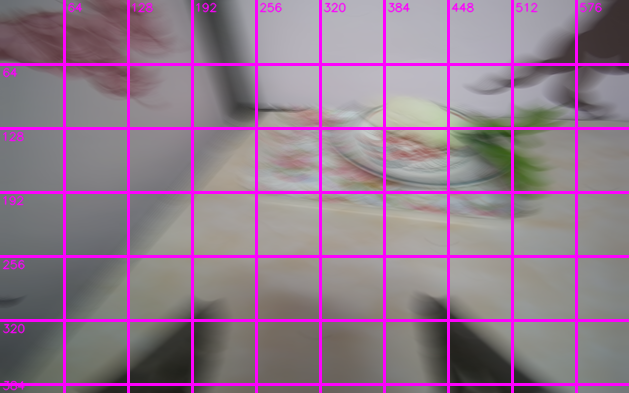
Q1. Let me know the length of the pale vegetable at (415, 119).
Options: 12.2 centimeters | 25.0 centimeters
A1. 12.2 centimeters

